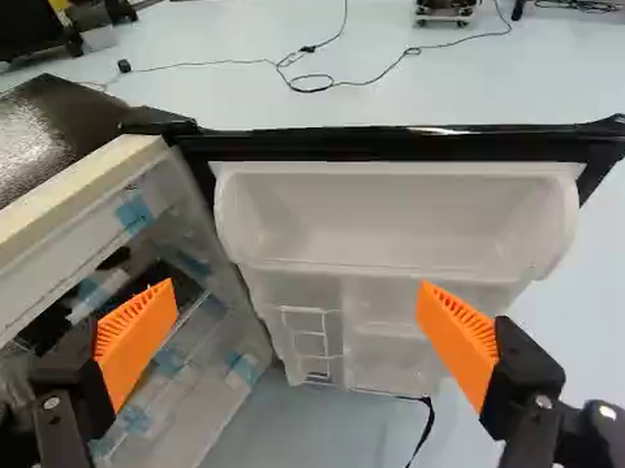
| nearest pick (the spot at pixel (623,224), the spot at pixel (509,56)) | The spot at pixel (623,224). |
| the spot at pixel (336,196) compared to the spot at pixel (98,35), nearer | The spot at pixel (336,196). |
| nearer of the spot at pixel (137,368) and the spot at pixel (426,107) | The spot at pixel (137,368). |
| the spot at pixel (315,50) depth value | 255 centimeters. |
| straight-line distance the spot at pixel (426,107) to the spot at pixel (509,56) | 97 centimeters. |
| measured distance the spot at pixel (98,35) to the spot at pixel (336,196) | 393 centimeters. |
